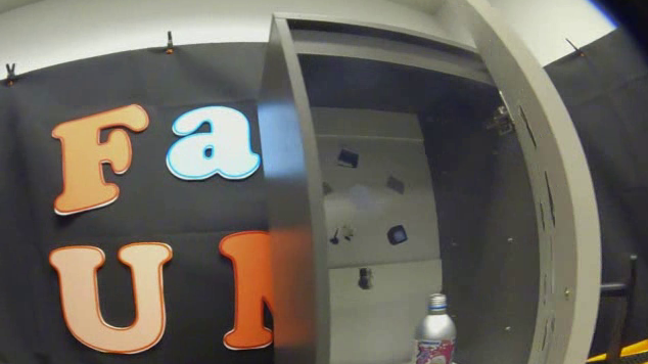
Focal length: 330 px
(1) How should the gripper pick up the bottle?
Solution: Grip it gently around the body and lift it straight up, keeping clear of the cabinet's sides.
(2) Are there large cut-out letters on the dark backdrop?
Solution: Yes, there are.
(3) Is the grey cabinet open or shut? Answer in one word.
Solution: Open
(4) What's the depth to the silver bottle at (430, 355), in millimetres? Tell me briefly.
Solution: 408 mm from the camera.
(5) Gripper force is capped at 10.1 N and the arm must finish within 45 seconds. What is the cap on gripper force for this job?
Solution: The gripper force is capped at 10.1 N.
